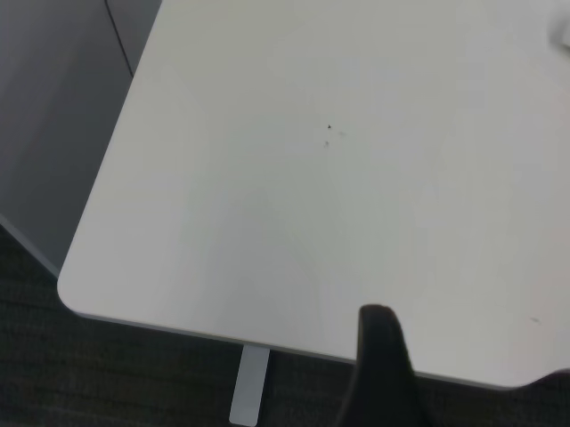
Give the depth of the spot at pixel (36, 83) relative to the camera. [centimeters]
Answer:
86.3 centimeters.
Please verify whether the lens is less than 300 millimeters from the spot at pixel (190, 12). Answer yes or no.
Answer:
No.
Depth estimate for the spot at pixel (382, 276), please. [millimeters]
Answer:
497 millimeters.
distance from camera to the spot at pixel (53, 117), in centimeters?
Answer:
93.3 centimeters.
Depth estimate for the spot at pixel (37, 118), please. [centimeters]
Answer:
89.1 centimeters.
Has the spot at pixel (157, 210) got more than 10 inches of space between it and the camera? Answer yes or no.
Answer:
Yes.
